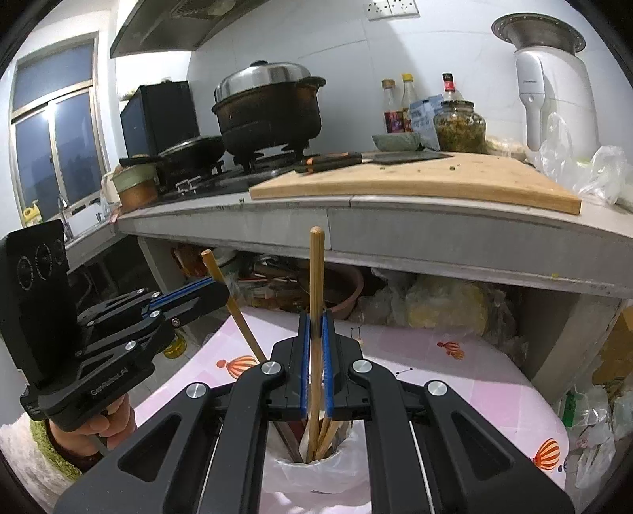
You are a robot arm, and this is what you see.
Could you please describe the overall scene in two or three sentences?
This is a kitchen with a long counter running along a tiled wall, with a window off to the left. Cookware, bottles and a kitchen appliance sit on top, while plastic bags and other items are stored underneath. In the foreground, black gripper jaws are around a stick-like handle above a container, and a person's hand is visible on the left.
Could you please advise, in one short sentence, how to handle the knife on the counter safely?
Grip it by its handle and keep the blade pointed away from people.
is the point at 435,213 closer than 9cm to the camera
no
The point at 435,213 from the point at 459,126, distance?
35.3cm
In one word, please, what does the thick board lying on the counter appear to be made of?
Wood
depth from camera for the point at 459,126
39.5cm
